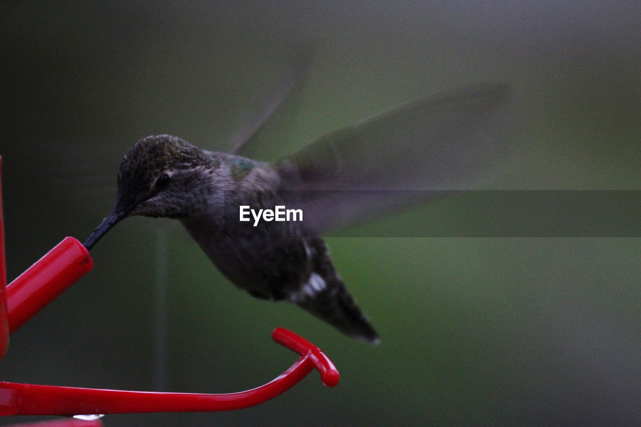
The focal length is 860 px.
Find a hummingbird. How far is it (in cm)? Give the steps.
Position in the image: (315, 185)
Endpoints: (88, 246), (505, 143)
Span in pixels = sqrt((505 - 88)^2 + (246 - 143)^2) = 430 px
Real span ≈ 13.6 cm
Depth = focal length * real span / span in pixels = 860 * 13.6 / 430 = 27.2 cm
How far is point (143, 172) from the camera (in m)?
0.247
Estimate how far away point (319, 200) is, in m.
0.285
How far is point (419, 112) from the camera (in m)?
0.246
